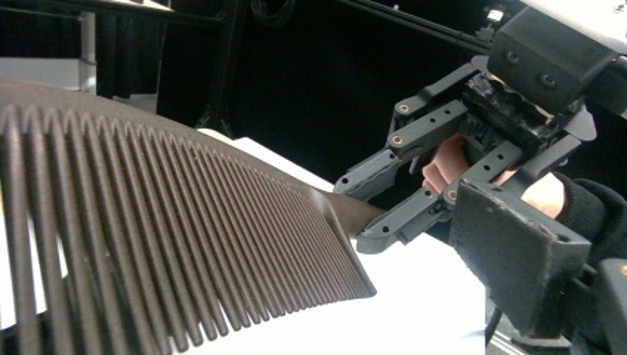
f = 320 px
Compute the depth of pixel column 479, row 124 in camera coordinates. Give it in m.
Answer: 0.169 m
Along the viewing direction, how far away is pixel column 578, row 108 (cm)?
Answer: 15.5 cm
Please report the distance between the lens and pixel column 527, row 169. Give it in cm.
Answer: 14.2 cm
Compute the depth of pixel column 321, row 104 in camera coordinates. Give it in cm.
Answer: 144.3 cm
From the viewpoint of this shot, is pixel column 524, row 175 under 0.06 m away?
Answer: nope
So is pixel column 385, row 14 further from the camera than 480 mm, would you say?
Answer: yep
